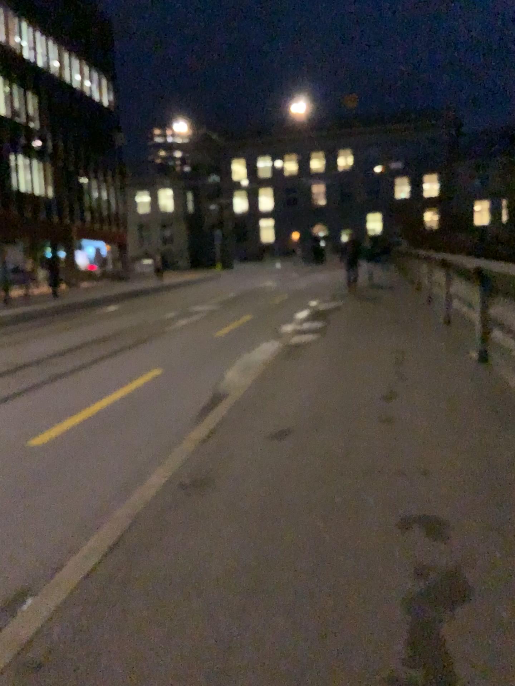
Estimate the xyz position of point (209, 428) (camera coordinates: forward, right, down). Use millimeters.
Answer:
(4879, -397, 786)

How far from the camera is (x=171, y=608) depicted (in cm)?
237

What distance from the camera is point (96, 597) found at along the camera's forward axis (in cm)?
250

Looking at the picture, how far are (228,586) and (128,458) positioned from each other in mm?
2095

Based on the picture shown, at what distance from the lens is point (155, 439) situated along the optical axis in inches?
188

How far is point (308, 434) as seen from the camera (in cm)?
448

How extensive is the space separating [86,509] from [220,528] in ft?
3.33

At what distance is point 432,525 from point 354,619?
84 centimetres

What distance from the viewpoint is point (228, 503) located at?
333 centimetres

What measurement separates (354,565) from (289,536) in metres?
0.42

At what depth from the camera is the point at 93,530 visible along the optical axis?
329 centimetres

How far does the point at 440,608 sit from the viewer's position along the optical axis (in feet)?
7.28

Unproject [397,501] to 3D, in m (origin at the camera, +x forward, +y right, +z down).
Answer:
(3.18, 0.77, 0.91)

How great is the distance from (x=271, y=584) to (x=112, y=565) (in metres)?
0.79

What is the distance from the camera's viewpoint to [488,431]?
13.5 ft

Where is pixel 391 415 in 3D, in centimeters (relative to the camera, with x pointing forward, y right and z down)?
(476, 111, 66)

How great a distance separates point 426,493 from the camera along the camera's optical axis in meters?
3.24
